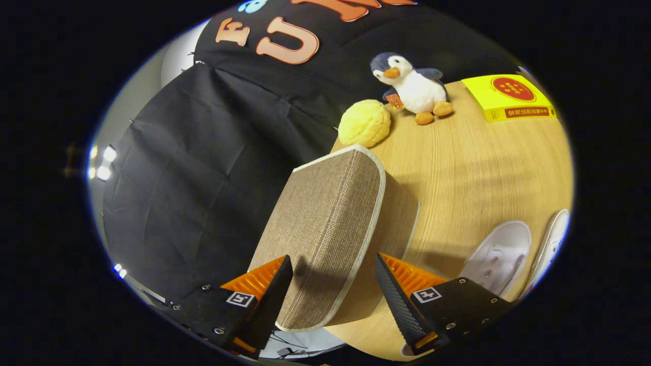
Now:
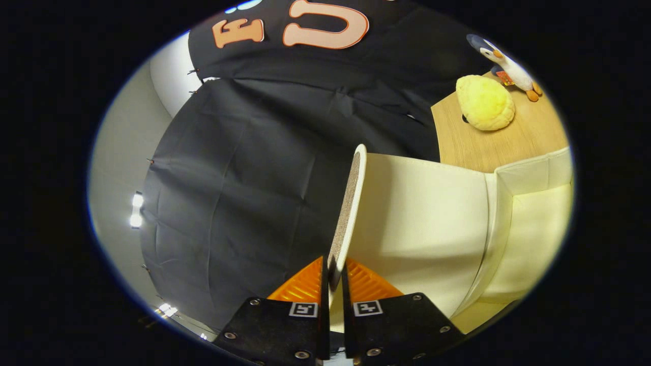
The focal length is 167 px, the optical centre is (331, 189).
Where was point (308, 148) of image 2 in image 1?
[242, 137]
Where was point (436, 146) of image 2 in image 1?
hidden
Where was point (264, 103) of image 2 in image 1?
[226, 94]
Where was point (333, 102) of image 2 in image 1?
[276, 105]
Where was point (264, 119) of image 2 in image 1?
[221, 108]
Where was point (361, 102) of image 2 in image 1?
[296, 109]
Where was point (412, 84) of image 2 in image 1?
[343, 101]
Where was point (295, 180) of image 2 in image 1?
[225, 160]
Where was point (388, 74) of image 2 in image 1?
[325, 90]
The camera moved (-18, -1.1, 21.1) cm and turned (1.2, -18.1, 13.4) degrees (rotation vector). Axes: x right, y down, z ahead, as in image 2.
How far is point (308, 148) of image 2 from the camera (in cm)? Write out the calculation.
In image 1: (242, 137)
Lens distortion: too large to triangulate
Depth by eye: about 71.8 cm
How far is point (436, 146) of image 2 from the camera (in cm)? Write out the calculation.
In image 1: hidden, so can't triangulate
Depth by eye: about 77.1 cm
